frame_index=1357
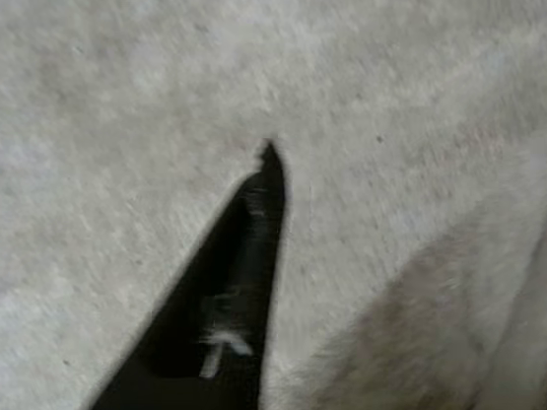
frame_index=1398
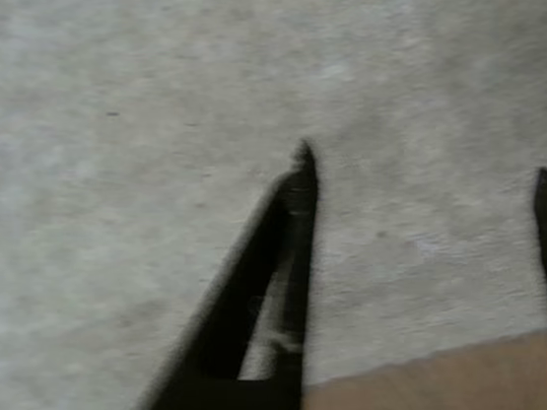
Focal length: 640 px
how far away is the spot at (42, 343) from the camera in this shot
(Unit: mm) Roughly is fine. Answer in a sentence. In this image, the depth of the spot at (42, 343) is roughly 477 millimeters.
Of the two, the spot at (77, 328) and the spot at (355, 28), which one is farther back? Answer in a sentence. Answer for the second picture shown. From the camera's viewpoint, the farther of the spot at (77, 328) and the spot at (355, 28) is the spot at (77, 328).
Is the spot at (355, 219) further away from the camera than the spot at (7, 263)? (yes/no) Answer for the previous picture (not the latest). no
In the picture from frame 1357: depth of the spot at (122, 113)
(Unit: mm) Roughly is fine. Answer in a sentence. The picture puts the spot at (122, 113) at a depth of 353 millimeters.
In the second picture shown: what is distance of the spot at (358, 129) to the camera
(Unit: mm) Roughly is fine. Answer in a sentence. Seen from the camera, the spot at (358, 129) lies at a depth of 333 millimeters.
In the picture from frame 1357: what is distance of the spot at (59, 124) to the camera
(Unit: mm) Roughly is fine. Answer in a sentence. Along the camera's viewing axis, the spot at (59, 124) is 371 millimeters out.
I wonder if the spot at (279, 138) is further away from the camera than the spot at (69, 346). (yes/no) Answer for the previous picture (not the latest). no
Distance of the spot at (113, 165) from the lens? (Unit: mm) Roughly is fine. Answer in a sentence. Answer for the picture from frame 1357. From the lens, the spot at (113, 165) is about 370 millimeters away.
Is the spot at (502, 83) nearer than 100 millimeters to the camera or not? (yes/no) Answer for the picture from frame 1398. no
